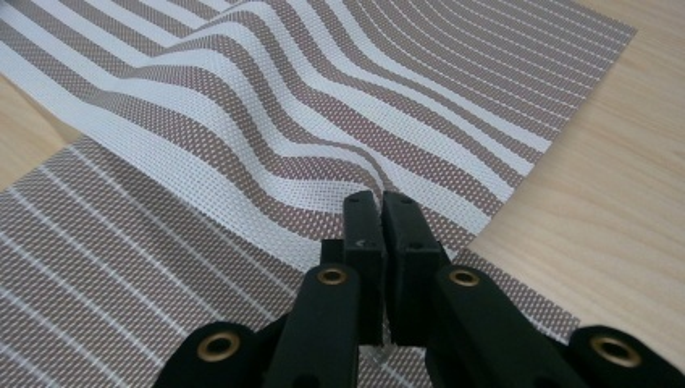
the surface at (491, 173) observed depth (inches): 7.2
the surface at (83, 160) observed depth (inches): 6.9
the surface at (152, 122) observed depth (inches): 6.4
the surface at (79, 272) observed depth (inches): 5.6
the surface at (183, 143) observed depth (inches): 6.2
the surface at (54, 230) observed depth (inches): 6.0
